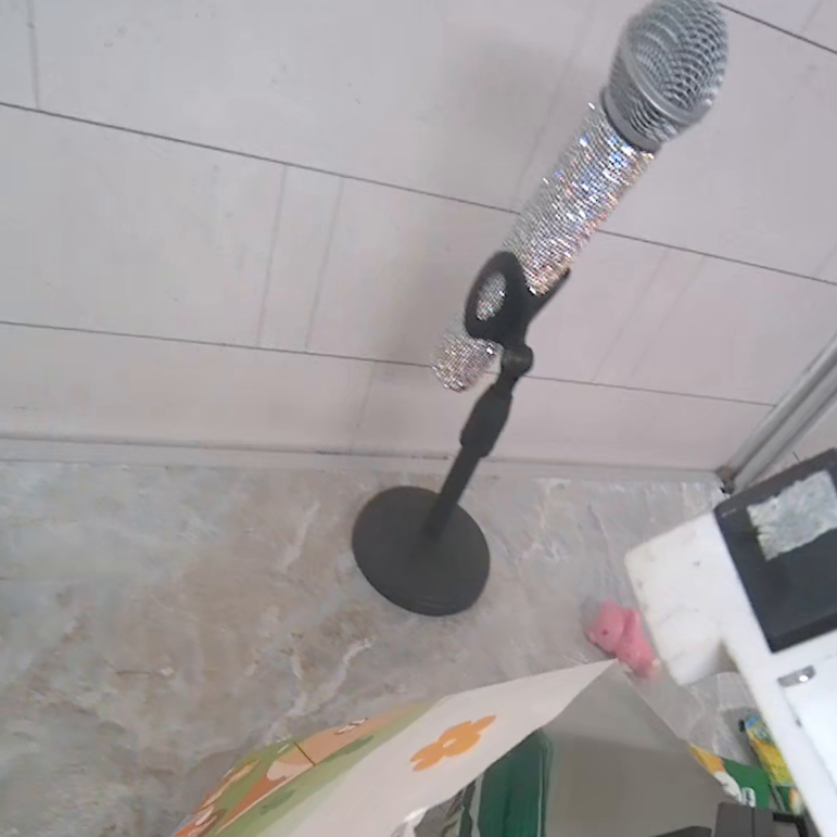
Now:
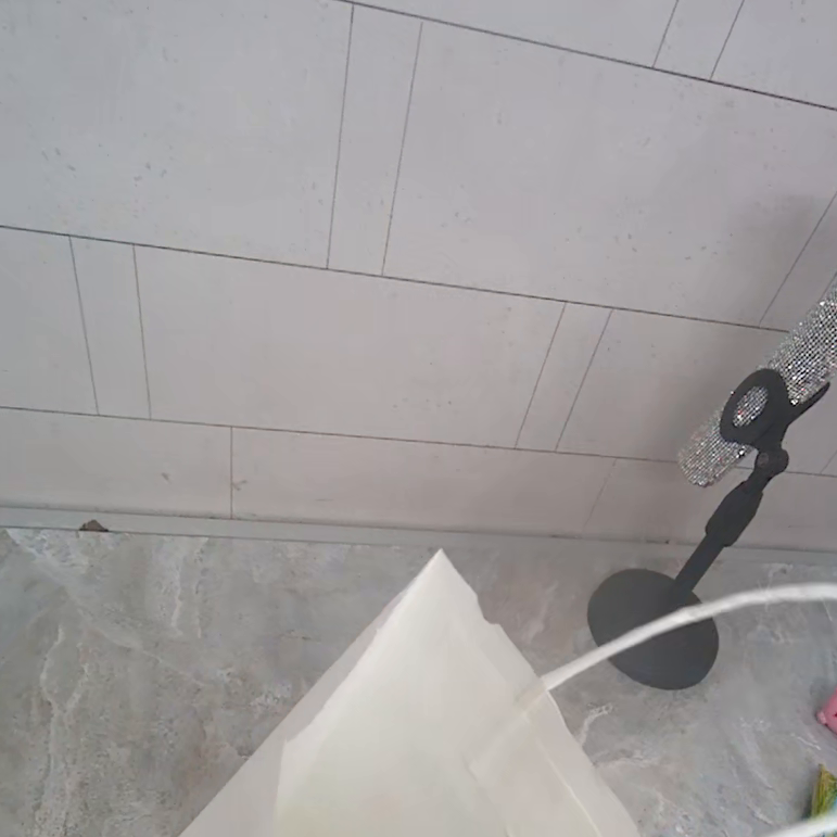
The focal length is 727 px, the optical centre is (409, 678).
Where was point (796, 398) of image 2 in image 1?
[535, 287]
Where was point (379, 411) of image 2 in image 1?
[75, 297]
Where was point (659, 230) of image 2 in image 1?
[382, 78]
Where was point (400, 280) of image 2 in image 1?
[62, 118]
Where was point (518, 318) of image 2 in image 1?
[230, 182]
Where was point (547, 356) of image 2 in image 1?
[275, 234]
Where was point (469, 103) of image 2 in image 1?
out of view
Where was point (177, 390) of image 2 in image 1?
out of view
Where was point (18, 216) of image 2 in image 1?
out of view
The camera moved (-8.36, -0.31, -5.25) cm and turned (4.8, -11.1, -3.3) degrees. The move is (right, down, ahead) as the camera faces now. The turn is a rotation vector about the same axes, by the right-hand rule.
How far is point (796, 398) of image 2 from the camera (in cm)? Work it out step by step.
Match in image 1: (535, 287)
Lens distortion: small, but non-square pixels can throw off triangulation
Estimated depth ≈ 46.7 cm
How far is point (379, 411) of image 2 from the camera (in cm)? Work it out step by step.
Match in image 1: (75, 297)
Lens distortion: small, but non-square pixels can throw off triangulation
Estimated depth ≈ 57.2 cm
